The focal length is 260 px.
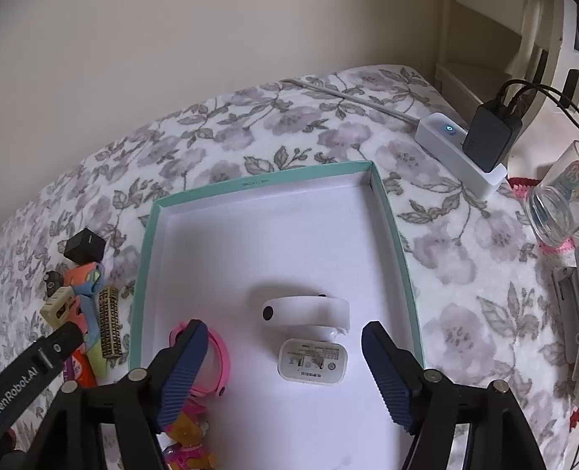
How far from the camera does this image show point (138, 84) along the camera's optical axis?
348 millimetres

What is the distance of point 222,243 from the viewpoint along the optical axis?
244 mm

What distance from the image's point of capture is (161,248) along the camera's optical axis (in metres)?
0.252

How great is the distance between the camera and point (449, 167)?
245 mm

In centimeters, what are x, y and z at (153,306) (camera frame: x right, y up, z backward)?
(-13.3, -6.8, -22.0)

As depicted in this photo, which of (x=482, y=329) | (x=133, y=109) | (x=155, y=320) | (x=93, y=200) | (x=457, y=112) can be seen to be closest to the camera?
(x=482, y=329)

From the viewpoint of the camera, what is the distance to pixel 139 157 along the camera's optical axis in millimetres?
355

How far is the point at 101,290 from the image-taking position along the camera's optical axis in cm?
24.9

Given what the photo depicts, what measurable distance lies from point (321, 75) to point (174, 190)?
0.305 m

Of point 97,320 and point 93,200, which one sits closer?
point 97,320

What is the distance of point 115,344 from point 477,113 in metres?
0.424

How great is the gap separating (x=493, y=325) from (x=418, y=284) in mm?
86

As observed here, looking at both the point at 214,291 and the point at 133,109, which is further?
the point at 133,109

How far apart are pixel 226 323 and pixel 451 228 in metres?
0.227

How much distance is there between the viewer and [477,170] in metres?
0.210

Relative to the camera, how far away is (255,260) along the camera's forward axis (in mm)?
229

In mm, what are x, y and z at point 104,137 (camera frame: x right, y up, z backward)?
(-380, 213, -406)

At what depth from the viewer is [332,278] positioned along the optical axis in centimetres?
21.0

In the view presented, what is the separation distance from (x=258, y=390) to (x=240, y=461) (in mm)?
69

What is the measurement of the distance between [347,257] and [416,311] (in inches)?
3.04

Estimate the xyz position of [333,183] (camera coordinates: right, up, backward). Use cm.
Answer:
(4.4, 5.2, -25.1)

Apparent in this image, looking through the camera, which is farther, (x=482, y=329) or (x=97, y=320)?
(x=97, y=320)

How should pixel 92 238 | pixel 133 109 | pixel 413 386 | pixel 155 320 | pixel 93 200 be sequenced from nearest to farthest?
pixel 413 386, pixel 155 320, pixel 92 238, pixel 93 200, pixel 133 109
